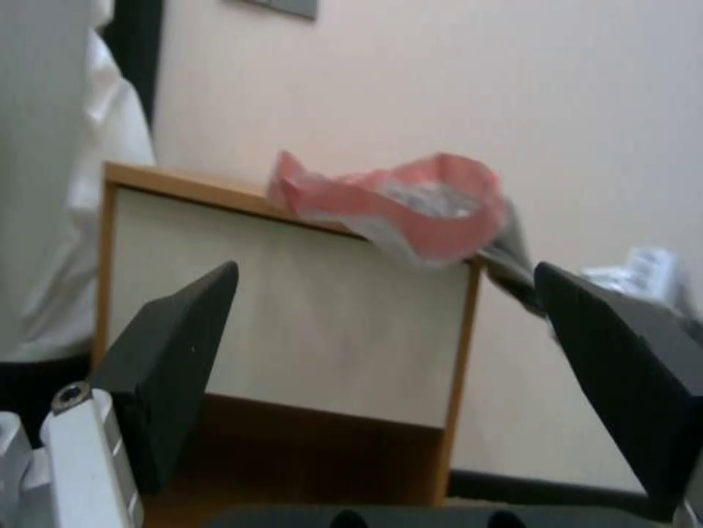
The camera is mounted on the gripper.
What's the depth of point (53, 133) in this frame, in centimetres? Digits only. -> 38.6
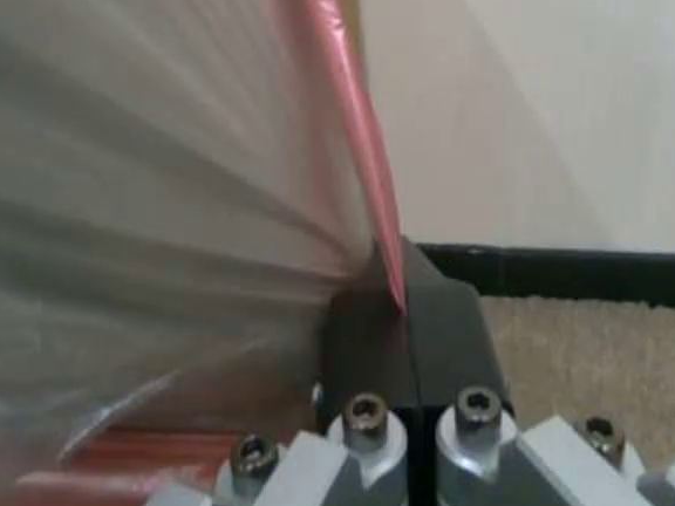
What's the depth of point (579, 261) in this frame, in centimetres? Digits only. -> 70.0
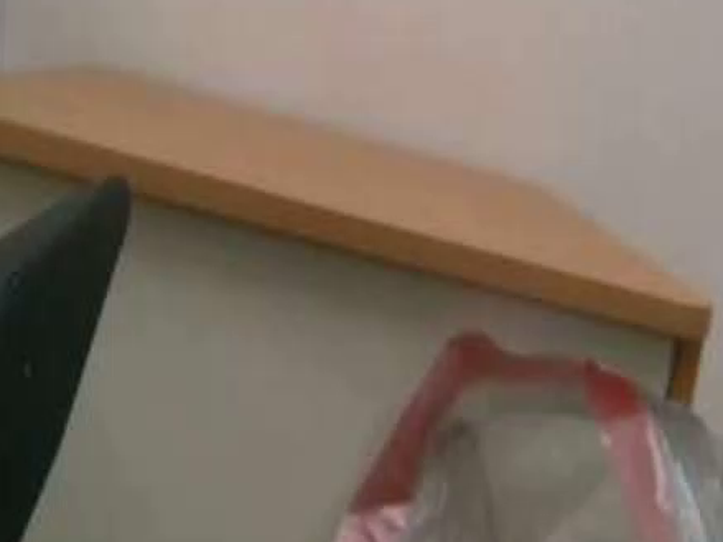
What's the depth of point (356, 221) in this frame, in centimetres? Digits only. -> 35.9
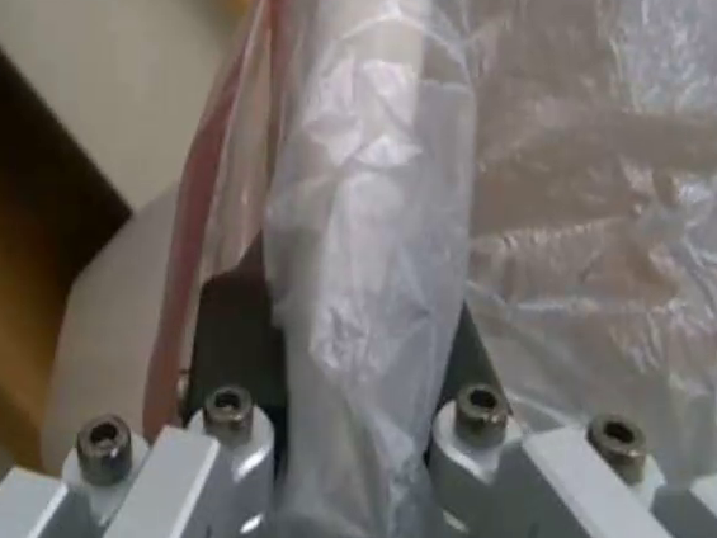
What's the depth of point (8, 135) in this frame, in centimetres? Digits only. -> 72.4
